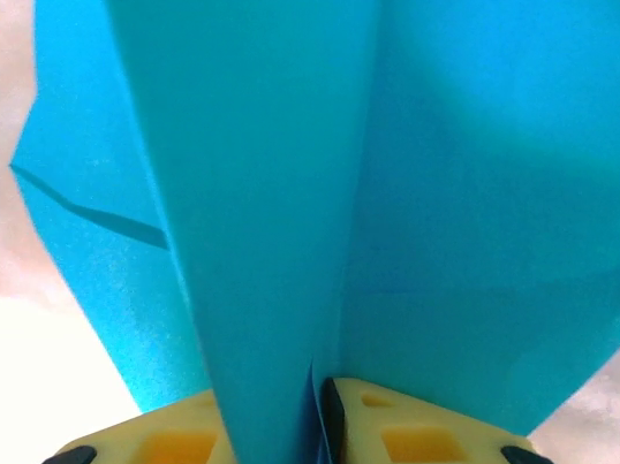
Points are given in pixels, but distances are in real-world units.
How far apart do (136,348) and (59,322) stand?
1.9 cm

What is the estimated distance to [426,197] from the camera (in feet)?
0.25

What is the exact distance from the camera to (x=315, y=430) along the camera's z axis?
79 millimetres

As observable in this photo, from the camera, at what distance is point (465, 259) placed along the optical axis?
7.9 centimetres

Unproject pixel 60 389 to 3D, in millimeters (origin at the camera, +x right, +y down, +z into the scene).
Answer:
(-56, 35, 99)

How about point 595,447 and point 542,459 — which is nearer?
point 542,459

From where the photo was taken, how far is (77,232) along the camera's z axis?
0.276ft

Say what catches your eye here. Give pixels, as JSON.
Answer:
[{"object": "creased paper", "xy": [274, 177]}]

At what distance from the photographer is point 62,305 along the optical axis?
0.09 m

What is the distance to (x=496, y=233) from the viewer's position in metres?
0.08

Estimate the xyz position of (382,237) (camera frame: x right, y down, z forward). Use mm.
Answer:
(12, 1, 79)

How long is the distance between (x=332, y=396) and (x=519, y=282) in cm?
3.9

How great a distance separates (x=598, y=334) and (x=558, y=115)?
0.04 m

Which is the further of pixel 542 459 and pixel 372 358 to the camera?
pixel 372 358

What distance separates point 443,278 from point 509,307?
0.01 meters

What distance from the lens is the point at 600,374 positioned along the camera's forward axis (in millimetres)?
87

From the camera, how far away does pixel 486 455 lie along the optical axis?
0.202ft
